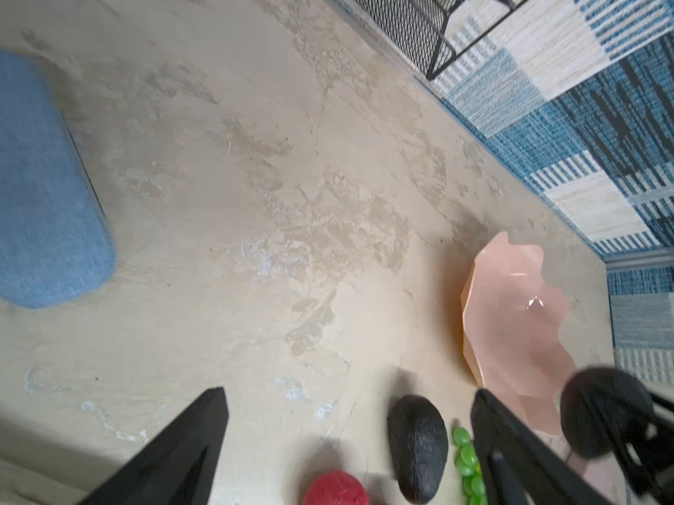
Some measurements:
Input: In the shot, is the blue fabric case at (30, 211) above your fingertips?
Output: Yes.
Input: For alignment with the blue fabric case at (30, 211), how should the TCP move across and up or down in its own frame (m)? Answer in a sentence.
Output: To line the gripper up with the blue fabric case at (30, 211) in its own frame, it should move 0.19 meters to the left and 0.03 meters up.
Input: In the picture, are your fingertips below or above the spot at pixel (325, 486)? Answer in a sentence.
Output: In the picture, the fingertips are above the spot at pixel (325, 486).
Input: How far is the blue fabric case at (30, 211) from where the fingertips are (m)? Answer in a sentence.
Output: The straight-line distance between the gripper tips and the blue fabric case at (30, 211) is 0.22 meters.
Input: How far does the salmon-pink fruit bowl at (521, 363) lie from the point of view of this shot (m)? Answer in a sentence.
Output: Measured from the camera, the salmon-pink fruit bowl at (521, 363) is 0.43 meters away.
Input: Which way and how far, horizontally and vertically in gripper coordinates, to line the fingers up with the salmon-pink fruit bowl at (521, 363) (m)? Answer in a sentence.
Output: The sideways and vertical offset from the gripper's axis to the salmon-pink fruit bowl at (521, 363) is 0.27 meters to the right and 0.26 meters down.
